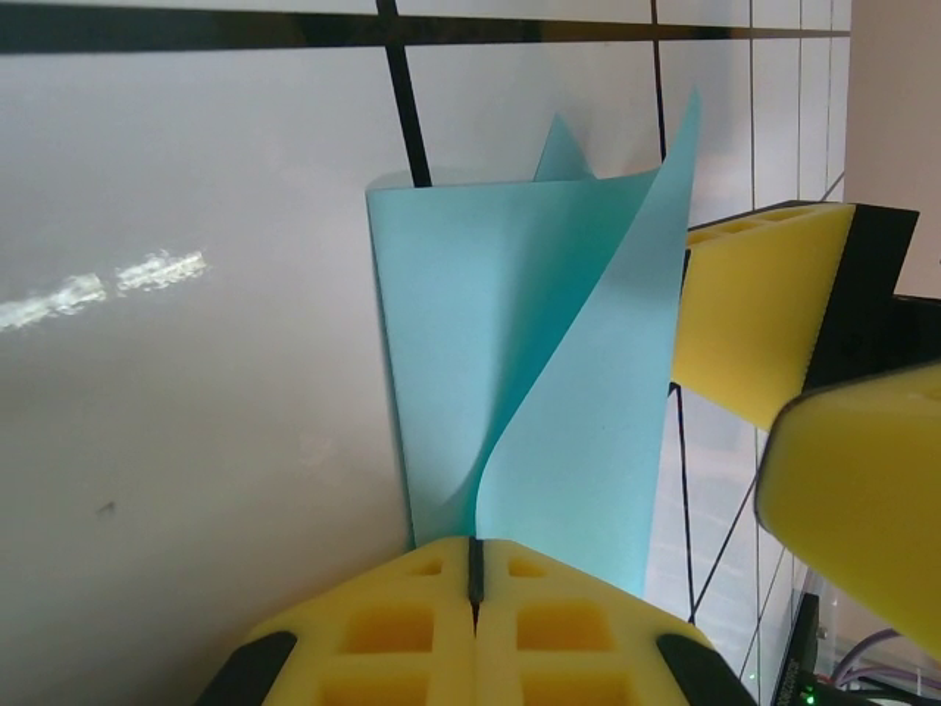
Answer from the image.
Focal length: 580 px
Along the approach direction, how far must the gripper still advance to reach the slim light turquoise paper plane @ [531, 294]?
0.025 m
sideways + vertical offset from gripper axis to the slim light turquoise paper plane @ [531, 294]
0.009 m right / 0.037 m up
